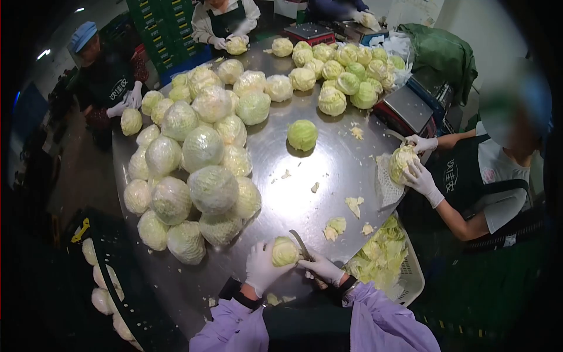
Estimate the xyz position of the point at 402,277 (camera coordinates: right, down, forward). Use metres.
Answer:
(0.731, 0.638, 0.788)

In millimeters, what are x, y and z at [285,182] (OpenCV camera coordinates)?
(5, 30, 629)

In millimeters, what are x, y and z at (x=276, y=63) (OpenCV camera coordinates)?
(-44, -667, 950)

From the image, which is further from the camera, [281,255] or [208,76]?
[208,76]

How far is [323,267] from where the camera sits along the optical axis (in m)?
0.43

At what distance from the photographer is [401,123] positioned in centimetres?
66.3

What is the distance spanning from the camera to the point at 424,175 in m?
0.49

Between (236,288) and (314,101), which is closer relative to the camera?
(236,288)

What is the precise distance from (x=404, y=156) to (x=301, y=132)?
0.38m

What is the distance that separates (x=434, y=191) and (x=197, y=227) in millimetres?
796

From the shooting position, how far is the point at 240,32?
2.802 feet

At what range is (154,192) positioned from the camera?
1.292ft

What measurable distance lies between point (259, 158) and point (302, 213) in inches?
10.04

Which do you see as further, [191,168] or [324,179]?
[324,179]

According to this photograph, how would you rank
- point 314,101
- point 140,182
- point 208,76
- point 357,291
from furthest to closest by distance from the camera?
point 314,101 → point 208,76 → point 140,182 → point 357,291

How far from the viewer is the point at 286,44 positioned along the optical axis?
2.786 feet

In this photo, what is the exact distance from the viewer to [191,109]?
50.0 cm

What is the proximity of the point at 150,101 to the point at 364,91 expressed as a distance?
99.5 centimetres

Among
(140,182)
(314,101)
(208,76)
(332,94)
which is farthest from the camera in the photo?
(314,101)

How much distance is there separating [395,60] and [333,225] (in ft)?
3.74

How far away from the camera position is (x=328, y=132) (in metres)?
0.71

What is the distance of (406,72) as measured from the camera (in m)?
0.87

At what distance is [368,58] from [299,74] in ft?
1.25
